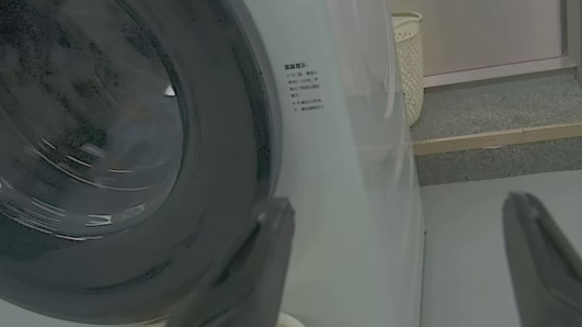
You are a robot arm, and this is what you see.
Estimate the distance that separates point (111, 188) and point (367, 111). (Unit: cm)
roughly 32.6 cm
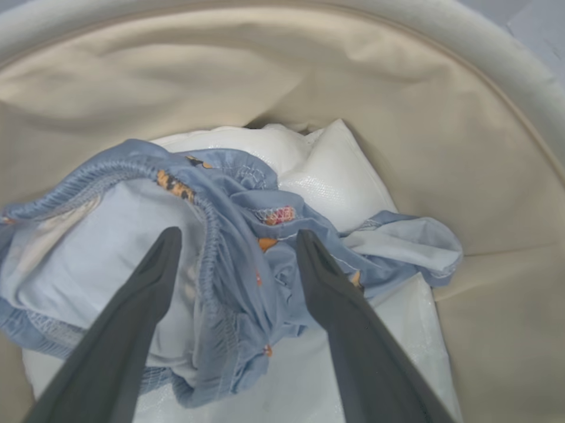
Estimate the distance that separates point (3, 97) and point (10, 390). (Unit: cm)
roughly 17.2 cm
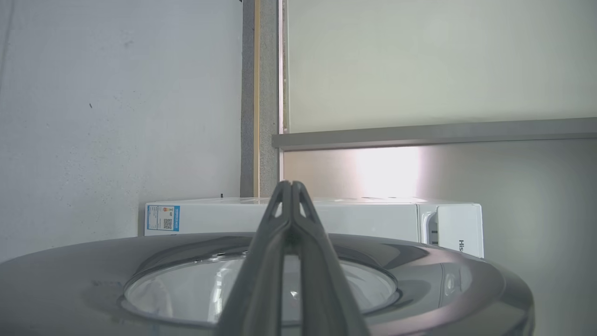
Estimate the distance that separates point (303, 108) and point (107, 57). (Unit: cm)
roughly 97.5 cm
